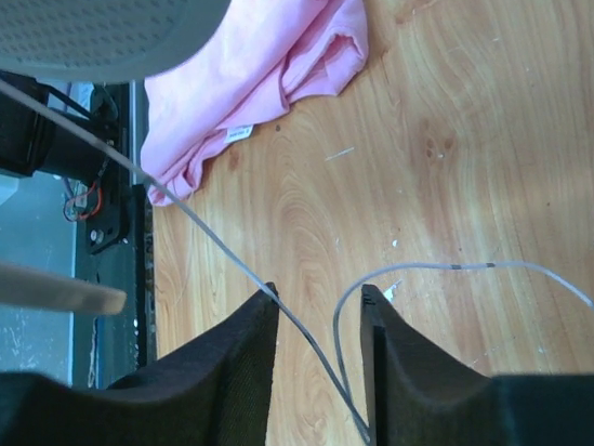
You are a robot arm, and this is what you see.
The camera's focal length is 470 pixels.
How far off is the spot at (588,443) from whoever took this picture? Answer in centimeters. Roughly 2.8 centimeters.
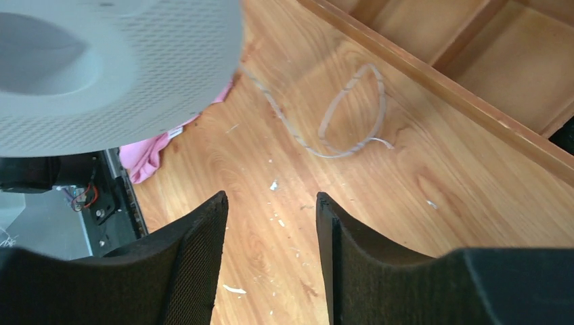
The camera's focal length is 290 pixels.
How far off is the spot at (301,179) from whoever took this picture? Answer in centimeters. Roughly 31.4 centimeters.
